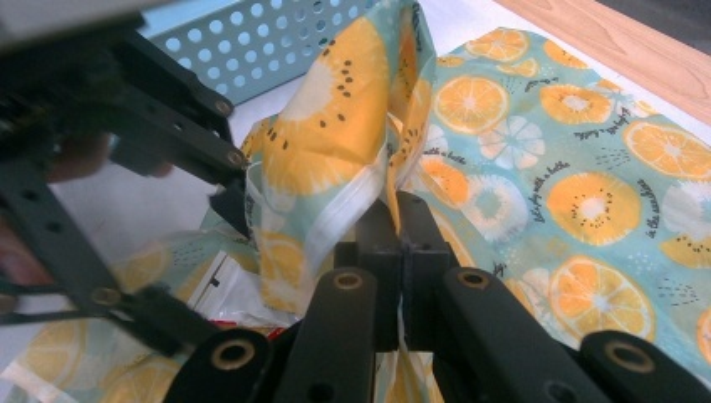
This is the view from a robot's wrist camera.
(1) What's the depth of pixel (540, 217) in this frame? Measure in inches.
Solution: I'd say 8.6 in.
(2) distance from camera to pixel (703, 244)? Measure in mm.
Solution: Roughly 189 mm.
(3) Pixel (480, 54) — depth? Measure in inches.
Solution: Close to 11.4 in.
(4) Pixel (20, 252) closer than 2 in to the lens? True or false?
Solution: False
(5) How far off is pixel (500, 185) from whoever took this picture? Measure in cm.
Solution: Roughly 23.3 cm from the viewpoint.
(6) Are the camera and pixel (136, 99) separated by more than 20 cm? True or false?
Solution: False
